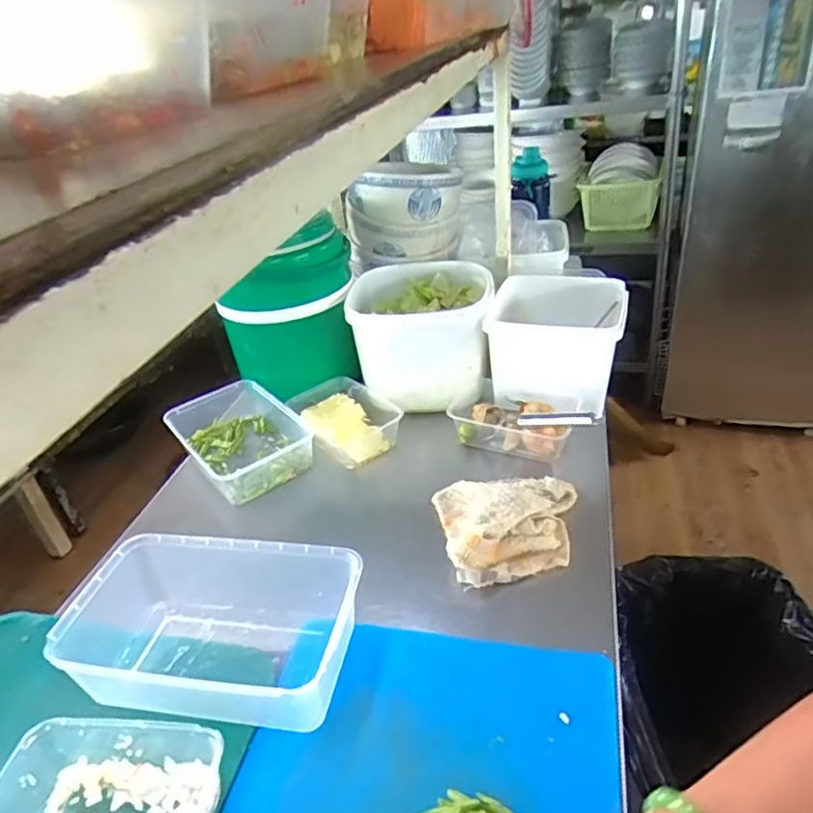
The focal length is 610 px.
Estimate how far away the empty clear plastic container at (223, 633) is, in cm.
59.0
